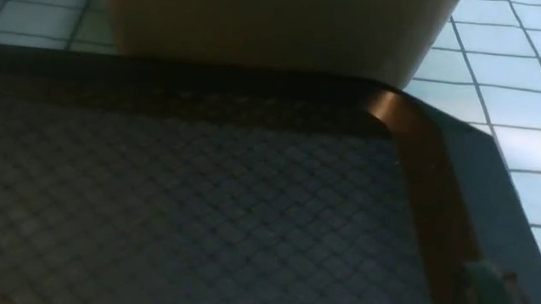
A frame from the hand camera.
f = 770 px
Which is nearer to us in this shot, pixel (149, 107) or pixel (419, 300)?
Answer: Going with pixel (419, 300).
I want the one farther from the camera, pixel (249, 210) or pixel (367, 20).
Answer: That's pixel (367, 20).
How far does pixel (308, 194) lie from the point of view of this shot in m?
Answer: Close to 0.341 m.
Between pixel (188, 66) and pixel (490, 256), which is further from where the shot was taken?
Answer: Pixel (188, 66), by depth.
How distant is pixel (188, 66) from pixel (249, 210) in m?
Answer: Approximately 0.107 m.
